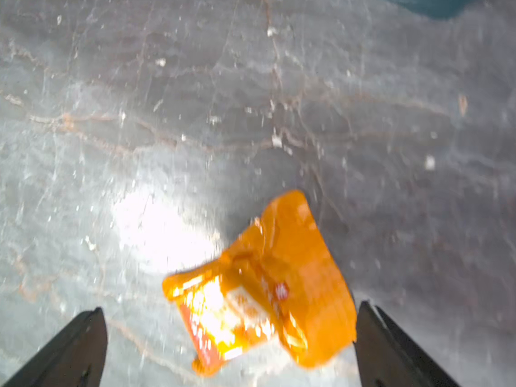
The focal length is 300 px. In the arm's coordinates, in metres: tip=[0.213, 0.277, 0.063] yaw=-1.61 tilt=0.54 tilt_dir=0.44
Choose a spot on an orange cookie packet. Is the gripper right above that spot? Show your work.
Orange cookie packet: at (273, 289)
Spot straight below the gripper: (252, 287)
Offset right in the picture: about 0.009 m
Offset up in the picture: about 0.000 m
Picture right, in the arm's axes = (cos(yaw), sin(yaw)) = (cos(-1.61), sin(-1.61)) = (-0.039, -0.999)
Picture up, in the arm's axes = (-sin(yaw), cos(yaw)) = (0.999, -0.039)
Move = offset right * picture right + offset up * picture up = 0.009 * (-0.039, -0.999) + 0.000 * (0.999, -0.039) = (0.000, -0.009) m
Target = tip + move = (0.213, 0.277) + (0.000, -0.009) = (0.213, 0.268) m
Distance to move = sqrt(0.000^2 + (-0.009)^2) = 0.009 m
Lined up (within 0.02 m)? 0.009 < 0.02, so yes
